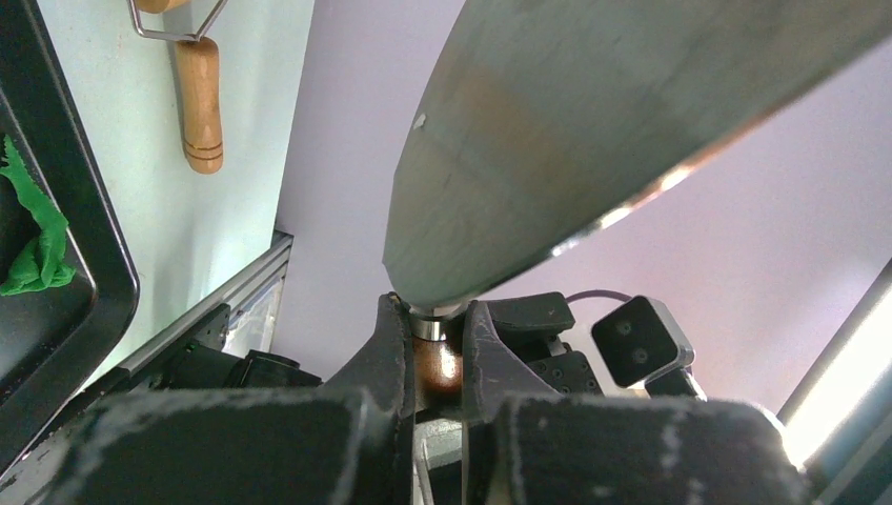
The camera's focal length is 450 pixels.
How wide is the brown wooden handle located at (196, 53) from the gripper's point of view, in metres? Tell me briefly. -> About 0.026 metres across.
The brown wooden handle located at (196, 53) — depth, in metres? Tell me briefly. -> Looks like 0.322 metres.
